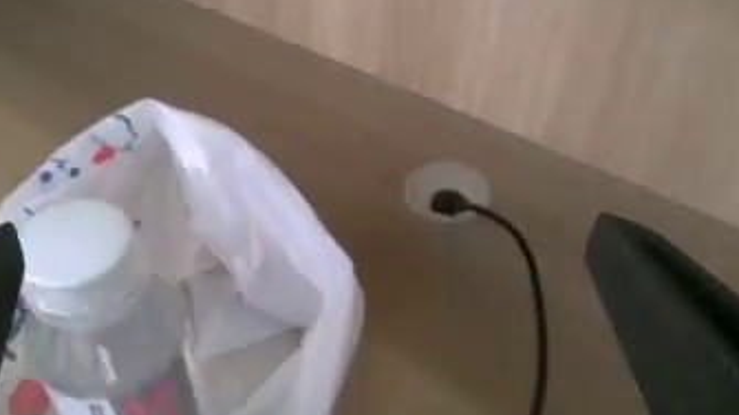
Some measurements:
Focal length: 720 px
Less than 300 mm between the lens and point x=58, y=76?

nope

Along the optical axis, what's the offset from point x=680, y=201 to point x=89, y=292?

about -277 mm

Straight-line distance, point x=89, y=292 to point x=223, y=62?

about 465 mm

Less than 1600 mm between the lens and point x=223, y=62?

yep

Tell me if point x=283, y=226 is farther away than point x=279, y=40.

nope

